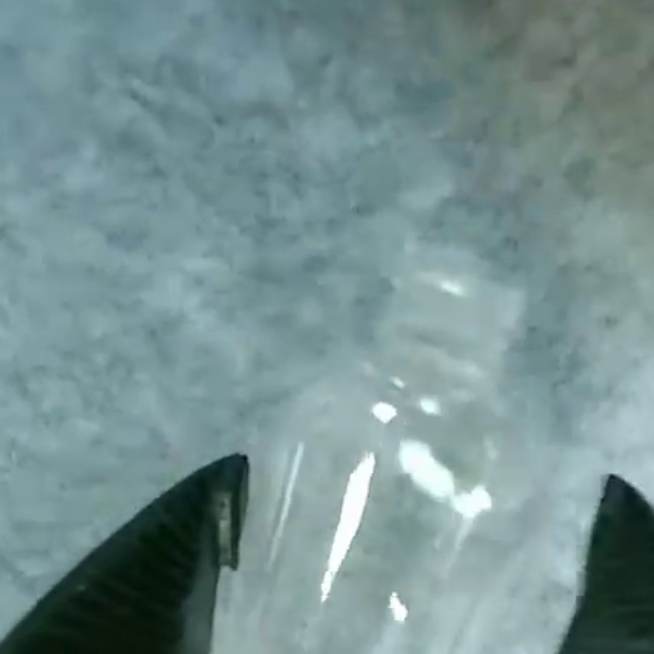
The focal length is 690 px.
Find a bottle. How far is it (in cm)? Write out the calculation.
Location: (392, 480)
Endpoints: (253, 470), (528, 511)
Apparent span = sqrt((528 - 253)**2 + (511 - 470)**2) = 278 px
Physical span ~ 5.2 cm
Depth = focal length * physical span / apparent span = 690 * 5.2 / 278 = 12.9 cm
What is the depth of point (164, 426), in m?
0.12
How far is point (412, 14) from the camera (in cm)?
9.8
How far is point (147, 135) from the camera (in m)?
0.10
